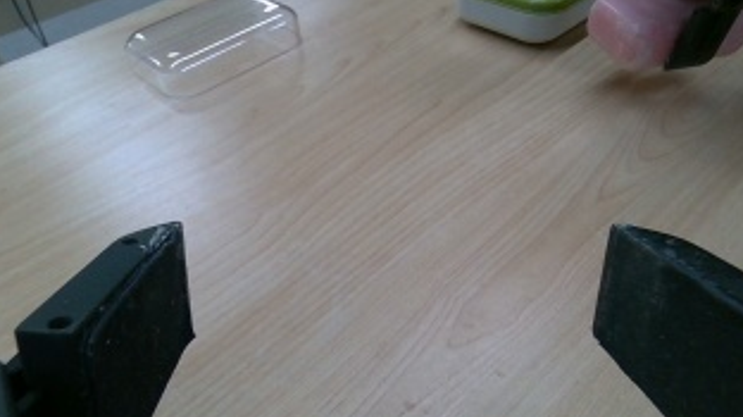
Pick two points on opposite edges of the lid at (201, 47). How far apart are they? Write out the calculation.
True size: about 13.2 cm
Edge pixels: (142, 73), (288, 10)
Apparent size = sqrt((288 - 142)^2 + (73 - 10)^2) = 159 px
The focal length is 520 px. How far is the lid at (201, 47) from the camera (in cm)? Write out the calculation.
Distance = focal length * true size / apparent size = 520 * 13.2 / 159 = 43.2 cm
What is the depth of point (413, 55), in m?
0.405
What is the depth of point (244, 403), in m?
0.227
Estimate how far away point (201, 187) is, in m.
0.328
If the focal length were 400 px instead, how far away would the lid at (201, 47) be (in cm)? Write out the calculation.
Distance = focal length * true size / apparent size = 400 * 13.2 / 159 = 33.2 cm
